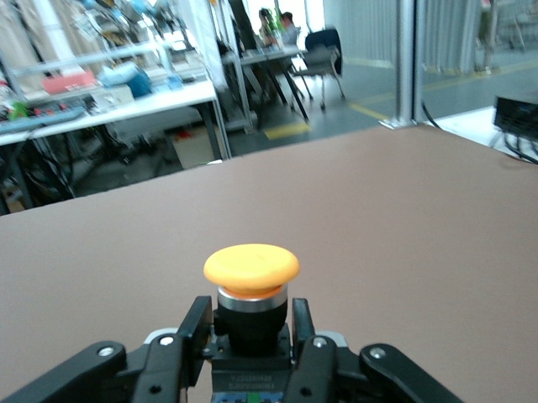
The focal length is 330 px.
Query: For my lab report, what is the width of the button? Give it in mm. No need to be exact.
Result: The width of the button is 37 mm.
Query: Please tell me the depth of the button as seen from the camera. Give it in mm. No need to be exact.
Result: The button has a depth from the camera of 123 mm.
